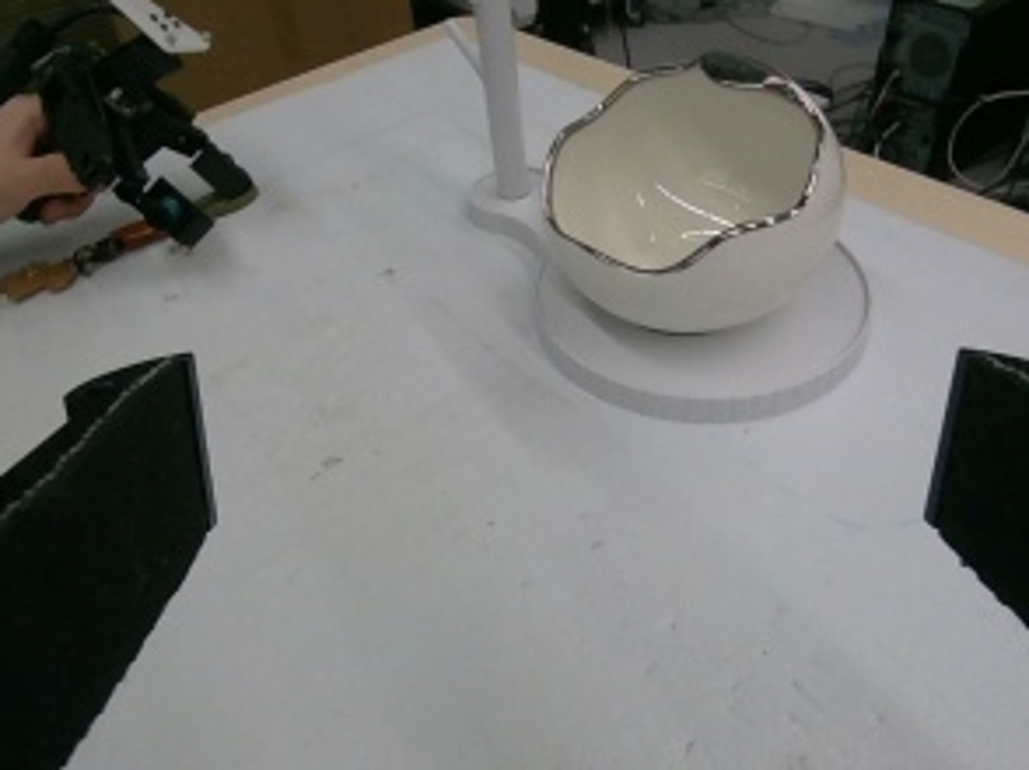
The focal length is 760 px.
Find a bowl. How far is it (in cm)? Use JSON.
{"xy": [694, 176], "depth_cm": 38.2}
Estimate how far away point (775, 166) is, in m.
0.349
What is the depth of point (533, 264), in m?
0.443
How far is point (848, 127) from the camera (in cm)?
177.2
